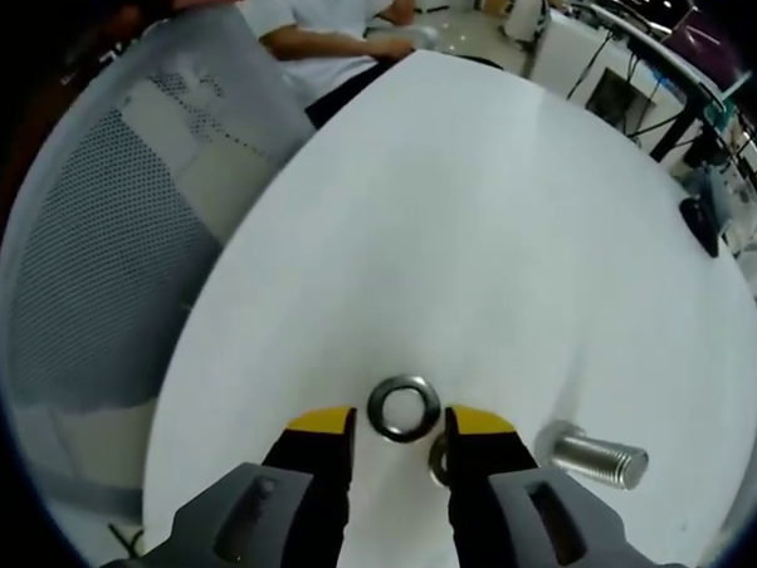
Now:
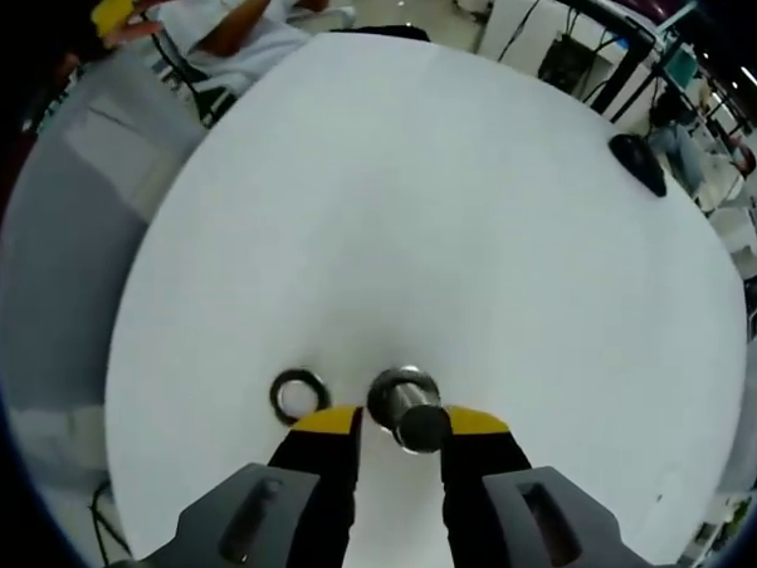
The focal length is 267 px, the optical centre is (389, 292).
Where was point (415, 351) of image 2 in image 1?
[570, 408]
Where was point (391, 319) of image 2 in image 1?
[556, 380]
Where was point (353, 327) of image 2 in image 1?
[526, 388]
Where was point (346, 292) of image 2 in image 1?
[521, 352]
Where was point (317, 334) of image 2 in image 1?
[492, 396]
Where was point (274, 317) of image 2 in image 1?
[445, 375]
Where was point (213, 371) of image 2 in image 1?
hidden
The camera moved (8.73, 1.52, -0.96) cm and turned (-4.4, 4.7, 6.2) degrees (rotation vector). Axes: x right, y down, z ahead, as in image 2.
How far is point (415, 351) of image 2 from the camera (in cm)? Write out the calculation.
Same point in image 1: (570, 408)
Lens distortion: too large to triangulate
Depth by eye ≈ 14.1 cm
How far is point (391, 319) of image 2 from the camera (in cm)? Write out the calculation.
Same point in image 1: (556, 380)
Lens distortion: too large to triangulate
Depth by eye ≈ 14.5 cm
